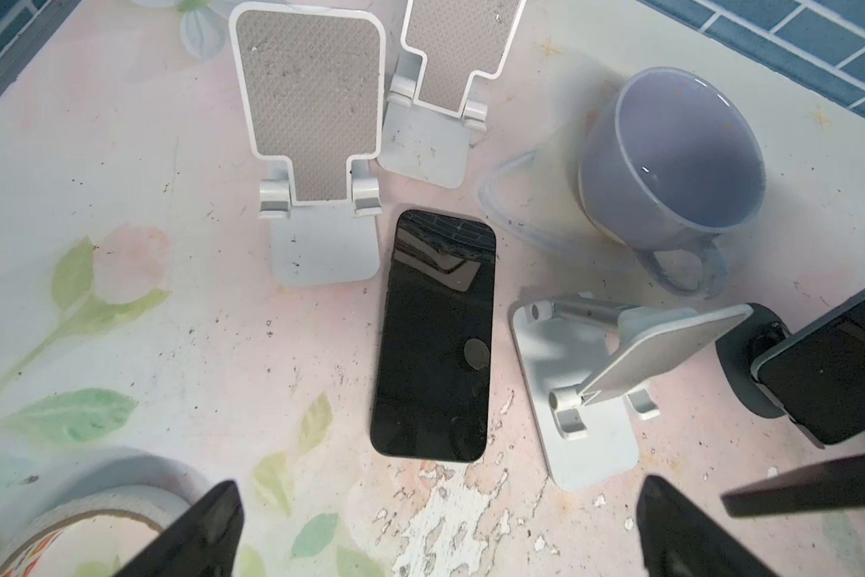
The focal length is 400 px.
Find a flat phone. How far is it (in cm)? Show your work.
Pixel: (432, 336)
Endpoints: (379, 332), (491, 339)
Size in the image = √((491 - 379)² + (339 - 332)²) = 112 px
True size ≈ 7.4 cm
Distance from the camera = focal length · true size / size in the image = 400 · 7.4 / 112 = 26.4 cm
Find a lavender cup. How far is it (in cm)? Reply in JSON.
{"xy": [667, 163], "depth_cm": 32.8}
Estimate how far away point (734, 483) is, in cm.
28.7
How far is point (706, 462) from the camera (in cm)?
28.6
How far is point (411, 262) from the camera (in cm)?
27.2
